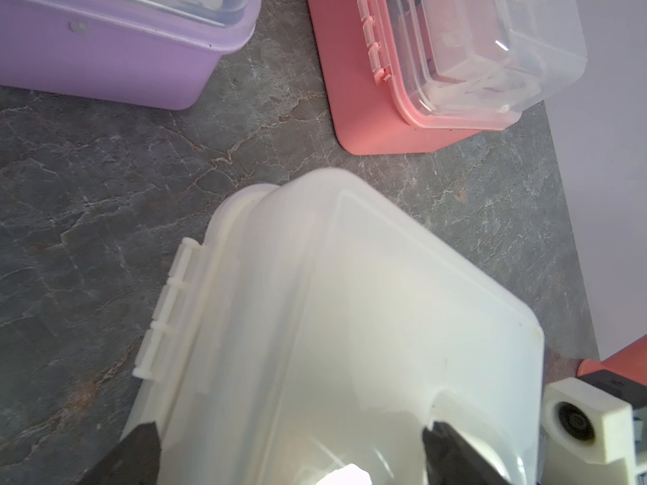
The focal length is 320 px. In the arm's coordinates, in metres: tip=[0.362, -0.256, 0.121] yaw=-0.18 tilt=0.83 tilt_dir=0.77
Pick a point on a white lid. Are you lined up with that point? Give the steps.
White lid: at (213, 4)
Where the gripper would land if it went straight down: (285, 443)
Offset right in the image ≈ -0.020 m
Offset up in the image ≈ 0.154 m
Image right, in the arm's axes = (cos(yaw), sin(yaw)) = (cos(-0.18), sin(-0.18)) = (0.984, -0.179)
Image up, in the arm's axes = (-sin(yaw), cos(yaw)) = (0.179, 0.984)
Move = offset right × image right + offset up × image up = -0.020 × (0.984, -0.179) + 0.154 × (0.179, 0.984) = (0.008, 0.155) m
Target = tip + move = (0.362, -0.256) + (0.008, 0.155) = (0.370, -0.101) m
Distance to move = √(0.008² + 0.155²) = 0.155 m
Lined up (within 0.02 m)? 0.155 ≥ 0.02, so no
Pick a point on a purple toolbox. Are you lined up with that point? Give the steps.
Purple toolbox: at (131, 43)
Where the gripper would land if it went straight down: (285, 443)
Offset right in the image ≈ -0.046 m
Offset up in the image ≈ 0.142 m
Image right, in the arm's axes = (cos(yaw), sin(yaw)) = (cos(-0.18), sin(-0.18)) = (0.984, -0.179)
Image up, in the arm's axes = (-sin(yaw), cos(yaw)) = (0.179, 0.984)
Move = offset right × image right + offset up × image up = -0.046 × (0.984, -0.179) + 0.142 × (0.179, 0.984) = (-0.020, 0.148) m
Target = tip + move = (0.362, -0.256) + (-0.020, 0.148) = (0.342, -0.108) m
Distance to move = √((-0.020)² + 0.148²) = 0.149 m
Lined up (within 0.02 m)? 0.149 ≥ 0.02, so no
